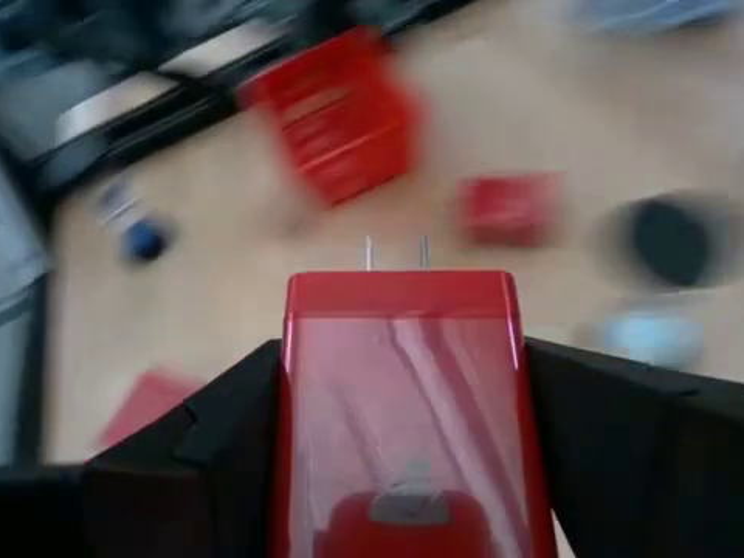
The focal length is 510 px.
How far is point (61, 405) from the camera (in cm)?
36.9
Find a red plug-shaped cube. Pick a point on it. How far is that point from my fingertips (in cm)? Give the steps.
Where the fingertips would meet: at (403, 363), depth ~ 10.9 cm
Red plug-shaped cube: at (509, 202), depth ~ 32.9 cm
Forward = object depth - fingertip depth = 32.9 - 10.9 = 22.0 cm
Right of the fingertips ~ 9.0 cm
Down from the fingertips ~ -6.8 cm
Straight-line distance = sqrt(forward**2 + right**2 + down**2) = sqrt(22.0**2 + 9.0**2 + (-6.8)**2) = 24.7 cm
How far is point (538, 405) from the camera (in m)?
0.087
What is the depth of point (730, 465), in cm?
4.9
